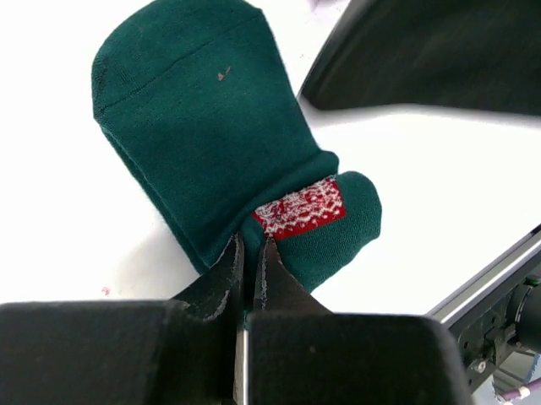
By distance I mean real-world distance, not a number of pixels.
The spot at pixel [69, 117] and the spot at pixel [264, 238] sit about 0.088 m from each other.
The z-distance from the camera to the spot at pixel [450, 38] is 0.073 m.
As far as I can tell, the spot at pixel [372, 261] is 0.216 m from the camera.
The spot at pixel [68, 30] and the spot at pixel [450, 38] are 0.125 m apart.
